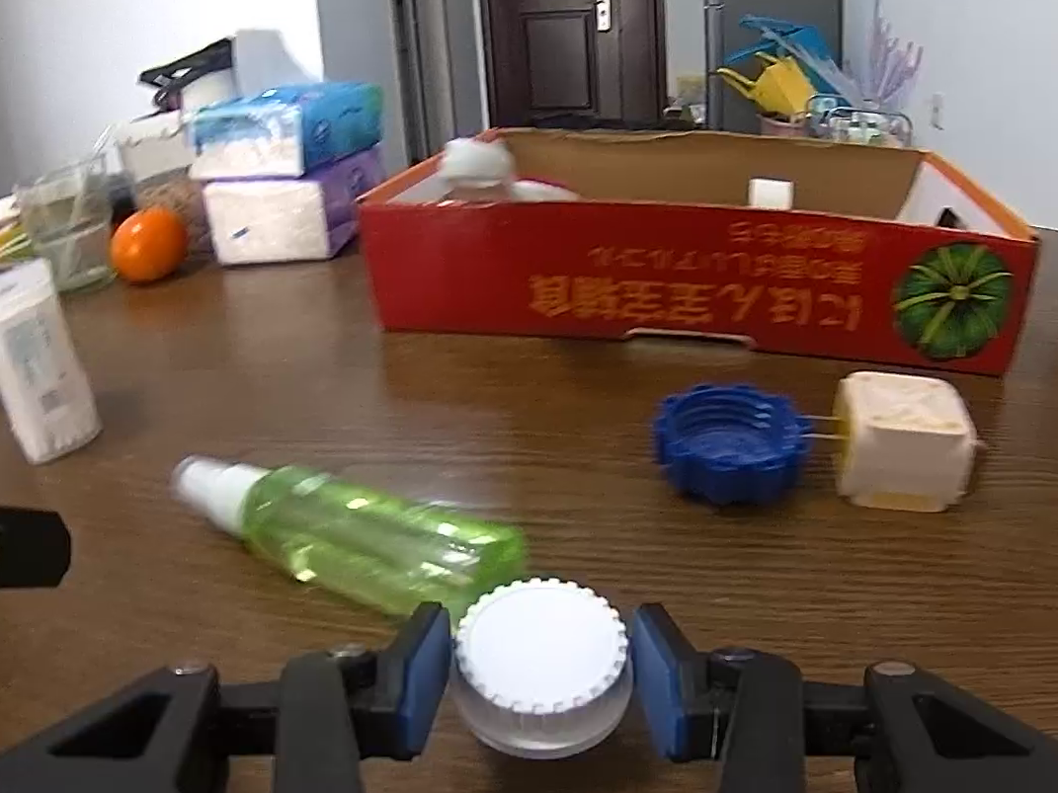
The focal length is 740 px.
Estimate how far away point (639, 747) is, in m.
0.17
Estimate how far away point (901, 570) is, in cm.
21.0
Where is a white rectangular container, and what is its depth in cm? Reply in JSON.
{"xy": [37, 357], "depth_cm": 27.5}
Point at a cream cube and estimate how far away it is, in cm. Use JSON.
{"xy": [906, 441], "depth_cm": 22.0}
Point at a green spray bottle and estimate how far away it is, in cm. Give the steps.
Pixel: (363, 540)
Edge pixels: (332, 592), (360, 486)
Size in pixels = √((360 - 332)² + (592 - 486)²) = 110 px
Real size ≈ 3.3 cm
Distance from the camera = focal length · real size / size in pixels = 740 · 3.3 / 110 = 22.2 cm
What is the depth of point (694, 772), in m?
0.16
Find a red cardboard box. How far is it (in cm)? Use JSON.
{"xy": [698, 288], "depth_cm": 32.8}
